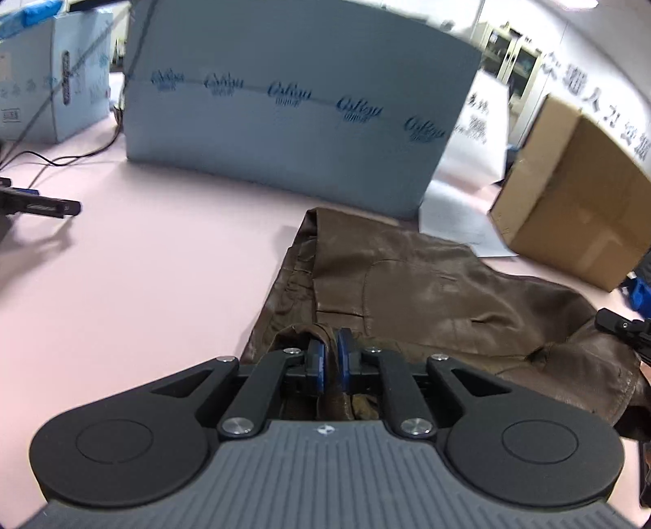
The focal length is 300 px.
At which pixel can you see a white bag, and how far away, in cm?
(468,163), 58.0 cm

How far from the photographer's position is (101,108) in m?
0.486

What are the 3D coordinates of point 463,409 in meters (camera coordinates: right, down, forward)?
(0.034, 0.036, 0.065)

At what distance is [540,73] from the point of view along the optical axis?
2.711 m

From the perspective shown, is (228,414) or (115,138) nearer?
(228,414)

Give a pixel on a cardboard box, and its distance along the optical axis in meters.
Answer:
(578,204), 0.383 meters

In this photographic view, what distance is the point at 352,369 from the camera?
0.097 m

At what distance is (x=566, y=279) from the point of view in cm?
47.2

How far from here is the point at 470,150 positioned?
56.8 cm

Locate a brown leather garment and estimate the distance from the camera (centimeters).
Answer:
(427,293), 27.7 centimeters

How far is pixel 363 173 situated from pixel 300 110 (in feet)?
0.385

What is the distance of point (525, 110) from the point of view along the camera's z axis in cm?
302.7

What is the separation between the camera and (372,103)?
0.328 meters

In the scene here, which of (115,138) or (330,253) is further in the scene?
(115,138)

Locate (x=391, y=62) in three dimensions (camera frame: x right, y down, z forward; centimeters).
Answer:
(7.4, -23.5, 28.9)

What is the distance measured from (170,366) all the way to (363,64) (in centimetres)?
36.1

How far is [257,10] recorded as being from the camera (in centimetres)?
25.2

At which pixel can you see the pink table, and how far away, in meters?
(143,265), 0.265 meters

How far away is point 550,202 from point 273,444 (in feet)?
1.730

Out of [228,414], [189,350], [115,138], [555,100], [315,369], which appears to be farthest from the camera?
[115,138]

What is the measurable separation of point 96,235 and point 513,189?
670mm

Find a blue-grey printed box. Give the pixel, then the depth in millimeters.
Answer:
[285,102], 333 millimeters
